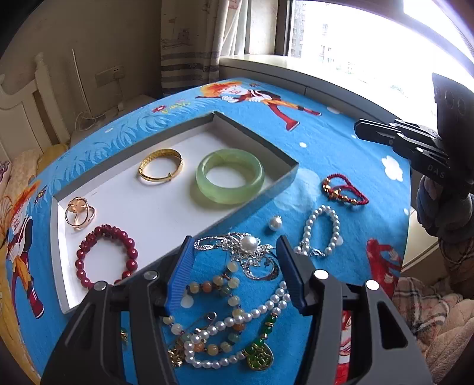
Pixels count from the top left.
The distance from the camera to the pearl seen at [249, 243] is 4.5 inches.
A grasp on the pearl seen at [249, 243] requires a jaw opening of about 0.5 inches.
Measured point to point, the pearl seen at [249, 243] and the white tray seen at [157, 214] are 4.7 inches apart.
